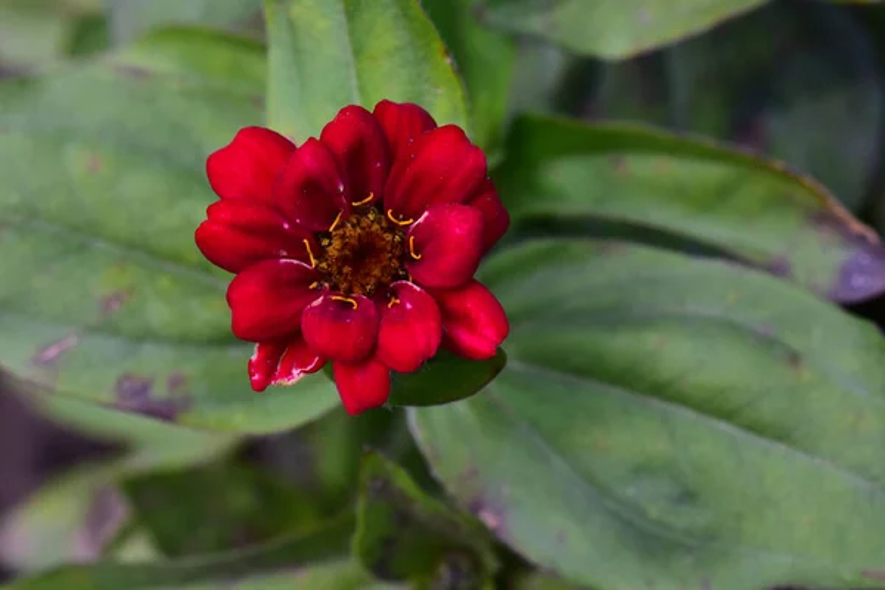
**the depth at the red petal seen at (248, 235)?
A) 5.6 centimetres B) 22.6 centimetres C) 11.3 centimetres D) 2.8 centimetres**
B

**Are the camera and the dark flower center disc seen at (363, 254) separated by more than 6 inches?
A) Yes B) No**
A

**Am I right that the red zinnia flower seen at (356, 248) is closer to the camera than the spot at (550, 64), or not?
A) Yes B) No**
A

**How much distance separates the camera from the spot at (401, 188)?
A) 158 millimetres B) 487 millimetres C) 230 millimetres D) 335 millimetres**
C

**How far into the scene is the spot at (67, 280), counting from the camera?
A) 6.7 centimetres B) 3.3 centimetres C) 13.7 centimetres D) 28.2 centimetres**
D

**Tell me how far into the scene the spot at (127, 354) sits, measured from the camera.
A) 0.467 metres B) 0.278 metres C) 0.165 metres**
B

